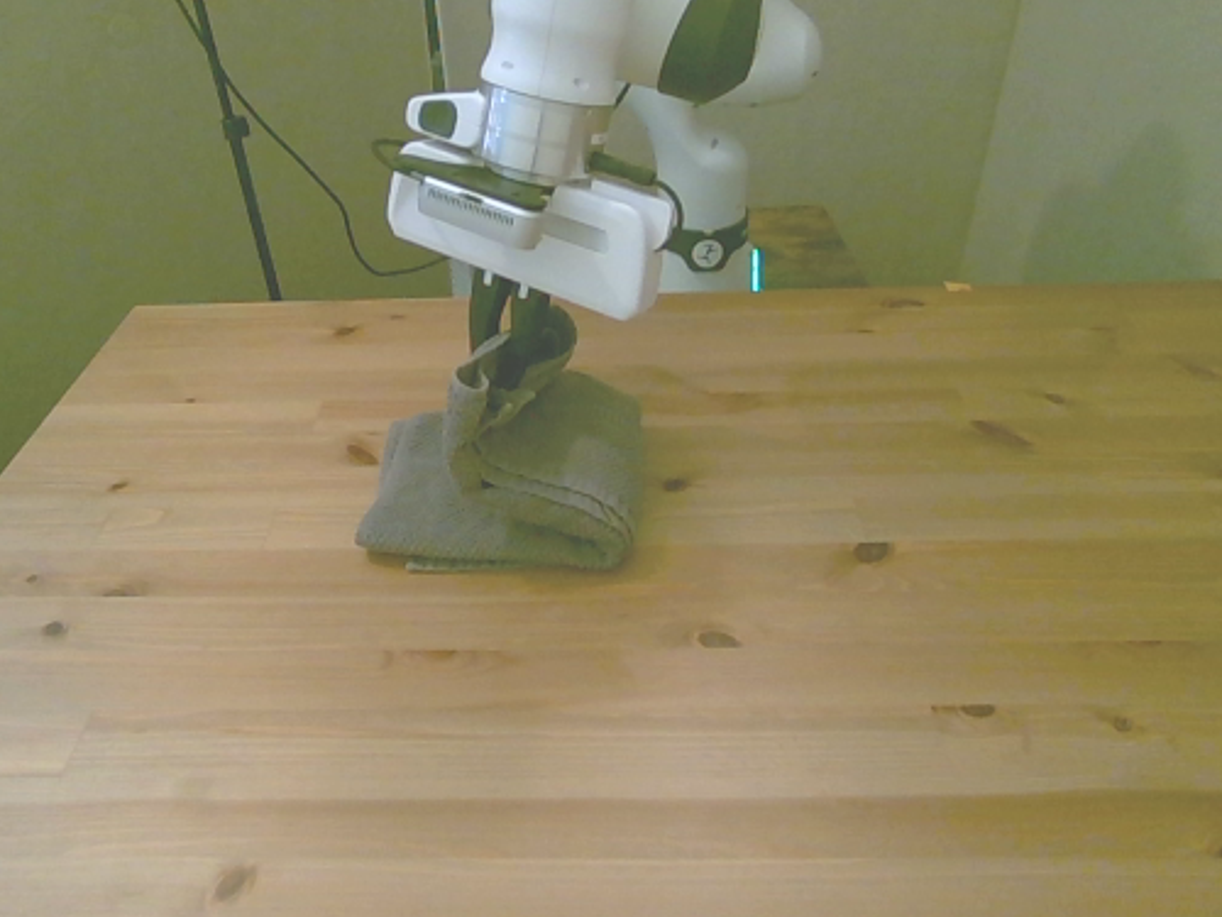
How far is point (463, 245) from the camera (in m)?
0.654
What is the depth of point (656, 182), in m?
0.591
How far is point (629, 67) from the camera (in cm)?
64.9
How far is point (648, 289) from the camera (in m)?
0.619
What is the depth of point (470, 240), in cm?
65.0
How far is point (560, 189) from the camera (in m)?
0.607
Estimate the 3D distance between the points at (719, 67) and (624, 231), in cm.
13.7
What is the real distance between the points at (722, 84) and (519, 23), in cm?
16.0
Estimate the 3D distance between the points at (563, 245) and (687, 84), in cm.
14.3
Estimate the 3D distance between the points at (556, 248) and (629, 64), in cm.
13.9
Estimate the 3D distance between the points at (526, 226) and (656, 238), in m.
0.087
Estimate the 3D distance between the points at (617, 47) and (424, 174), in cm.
16.1
